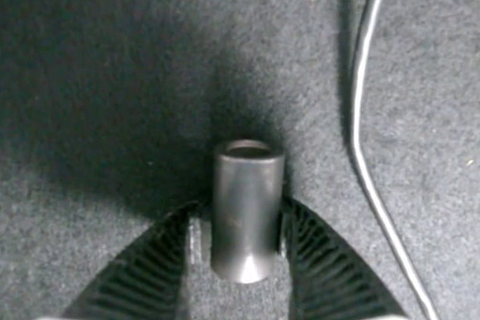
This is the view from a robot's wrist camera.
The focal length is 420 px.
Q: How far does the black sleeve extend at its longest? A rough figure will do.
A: 38 millimeters.
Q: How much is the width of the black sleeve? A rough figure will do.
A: 18 millimeters.
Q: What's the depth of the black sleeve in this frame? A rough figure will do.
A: 106 millimeters.
